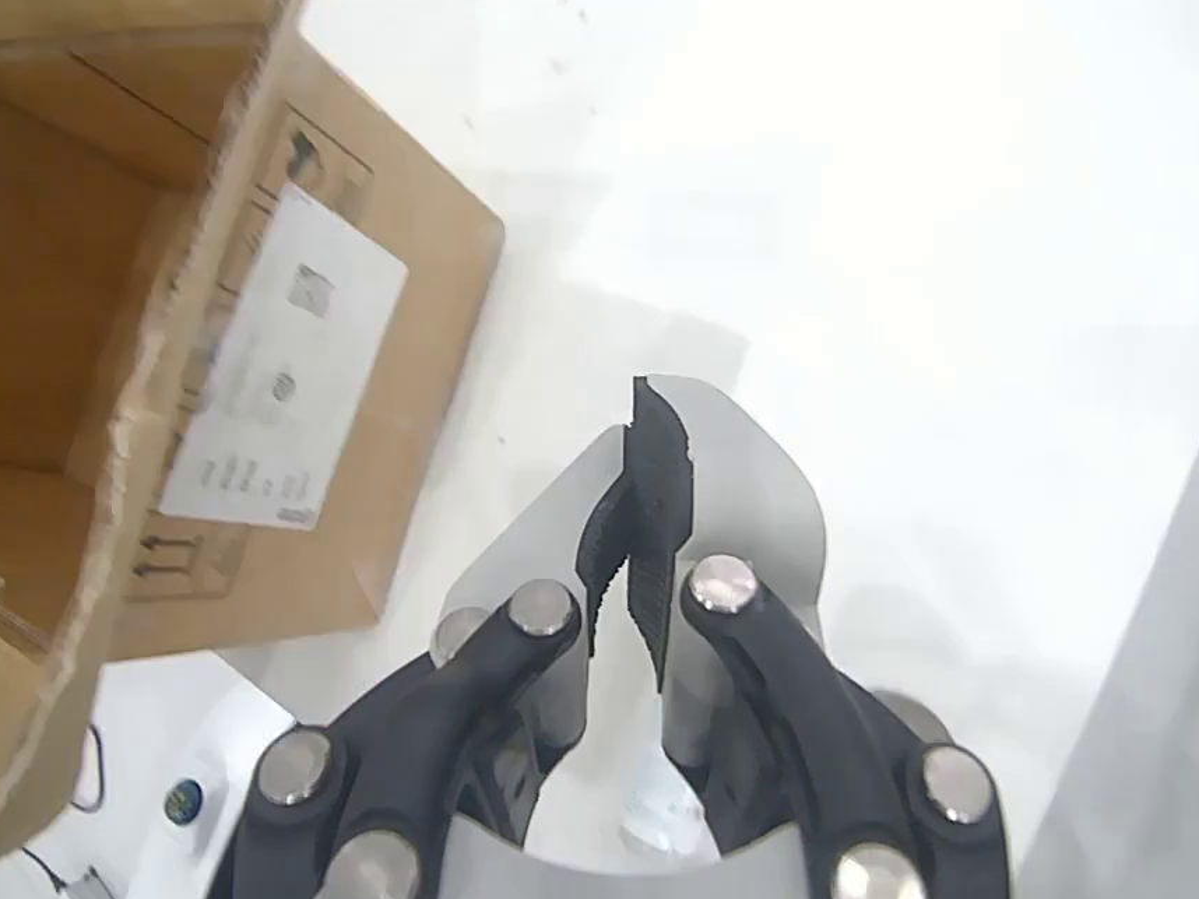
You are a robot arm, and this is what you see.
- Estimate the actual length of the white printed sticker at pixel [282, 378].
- 128 millimetres
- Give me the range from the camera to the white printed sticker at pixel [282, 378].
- 263 millimetres
